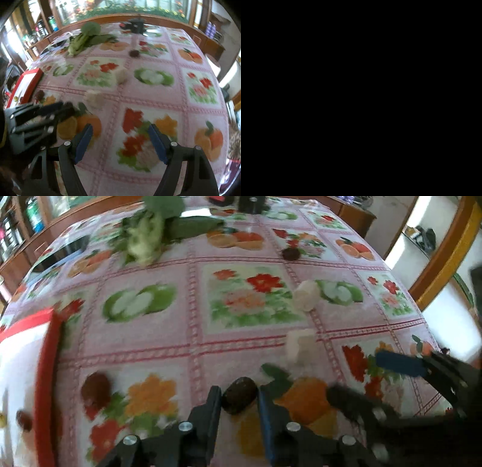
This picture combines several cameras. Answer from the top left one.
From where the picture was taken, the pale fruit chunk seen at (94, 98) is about 14 cm away.
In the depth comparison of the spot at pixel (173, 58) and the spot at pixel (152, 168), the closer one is the spot at pixel (152, 168).
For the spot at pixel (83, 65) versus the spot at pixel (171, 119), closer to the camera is the spot at pixel (171, 119).
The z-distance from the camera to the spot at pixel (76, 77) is 19 cm.
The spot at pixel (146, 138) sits 12 cm from the camera.
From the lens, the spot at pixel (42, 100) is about 18 cm away.
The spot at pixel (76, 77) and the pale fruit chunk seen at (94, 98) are 9 cm apart.
